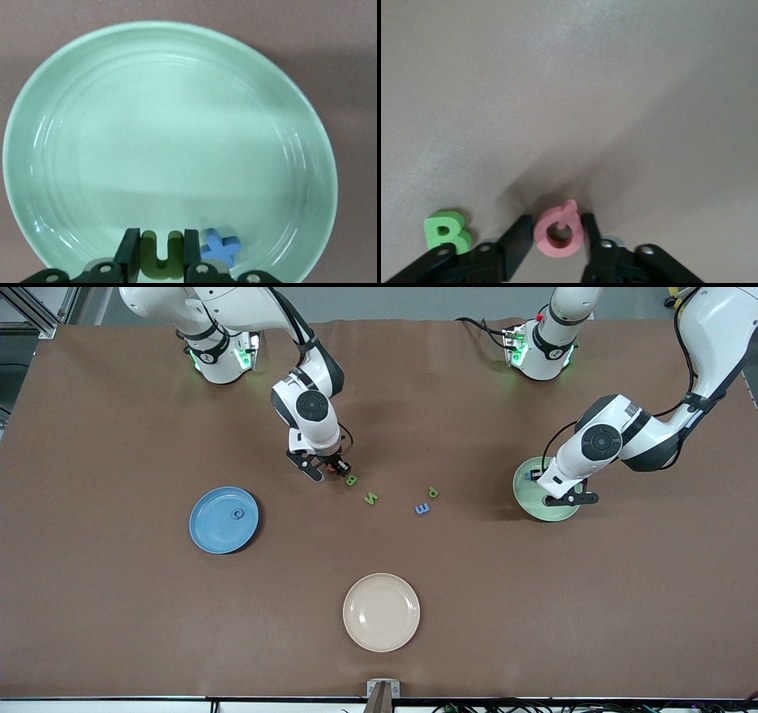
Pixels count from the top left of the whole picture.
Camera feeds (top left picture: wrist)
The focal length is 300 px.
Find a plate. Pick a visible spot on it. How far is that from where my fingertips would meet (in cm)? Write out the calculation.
Where the fingertips would meet: pixel (161, 257), depth ≈ 16.4 cm
Plate: pixel (163, 126), depth ≈ 18.6 cm
Forward = object depth - fingertip depth = 18.6 - 16.4 = 2.2 cm
Right of the fingertips ≈ 0.0 cm
Down from the fingertips ≈ -7.4 cm
Distance = √(forward² + right² + down²) = √(2.2² + 0.0² + (-7.4)²) = 7.7 cm
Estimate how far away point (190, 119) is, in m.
0.182
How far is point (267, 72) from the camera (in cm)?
14.6
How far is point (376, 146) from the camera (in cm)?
17.5
